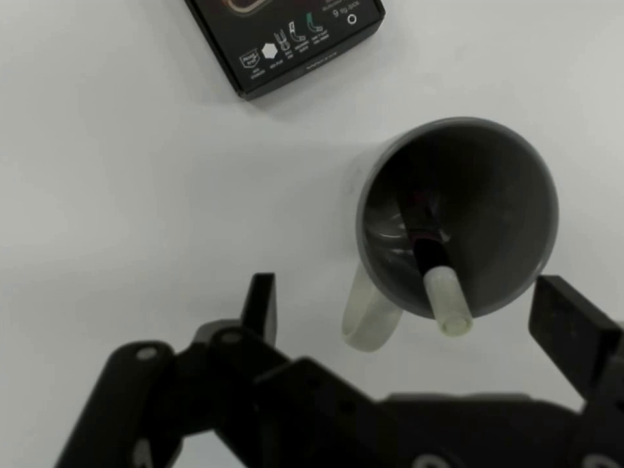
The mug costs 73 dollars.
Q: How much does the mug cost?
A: The mug costs 73 dollars.
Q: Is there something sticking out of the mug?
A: Yes, a pen-like object.
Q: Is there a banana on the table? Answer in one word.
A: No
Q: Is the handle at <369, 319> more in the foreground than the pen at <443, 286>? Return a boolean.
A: False
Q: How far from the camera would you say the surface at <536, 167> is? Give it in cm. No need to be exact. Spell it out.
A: Nineteen centimetres
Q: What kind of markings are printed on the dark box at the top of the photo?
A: The box has small icons and text printed on it.
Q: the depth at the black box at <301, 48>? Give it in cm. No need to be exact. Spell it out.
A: Twenty-seven centimetres
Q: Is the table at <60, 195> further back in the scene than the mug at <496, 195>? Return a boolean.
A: True
